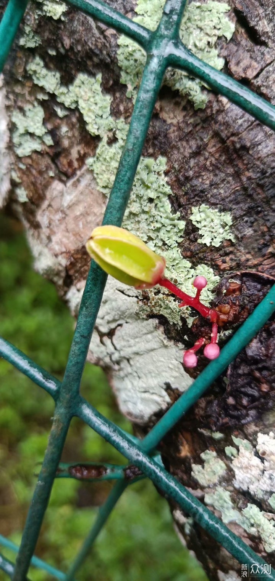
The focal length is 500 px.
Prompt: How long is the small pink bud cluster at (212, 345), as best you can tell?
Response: 0.6 inches.

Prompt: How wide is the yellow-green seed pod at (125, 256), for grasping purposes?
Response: 0.3 inches.

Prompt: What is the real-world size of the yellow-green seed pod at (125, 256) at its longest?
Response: 0.5 inches.

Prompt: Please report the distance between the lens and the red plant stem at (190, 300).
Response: 3.5 inches.

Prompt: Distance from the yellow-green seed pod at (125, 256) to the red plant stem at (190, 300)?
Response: 0.6 inches.

